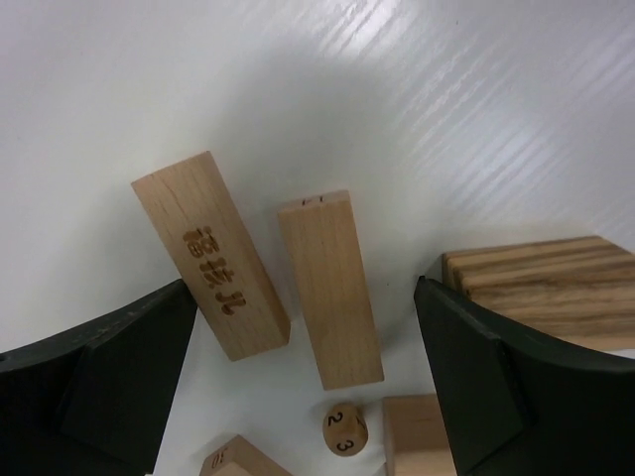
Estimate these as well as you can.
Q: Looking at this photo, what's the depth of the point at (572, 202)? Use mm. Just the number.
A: 140
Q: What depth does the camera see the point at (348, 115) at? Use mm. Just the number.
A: 130
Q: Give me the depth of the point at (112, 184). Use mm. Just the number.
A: 139
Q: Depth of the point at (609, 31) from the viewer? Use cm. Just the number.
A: 12.0
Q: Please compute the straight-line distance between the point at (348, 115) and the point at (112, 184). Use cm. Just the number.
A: 8.7
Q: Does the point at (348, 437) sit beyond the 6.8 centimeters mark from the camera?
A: Yes
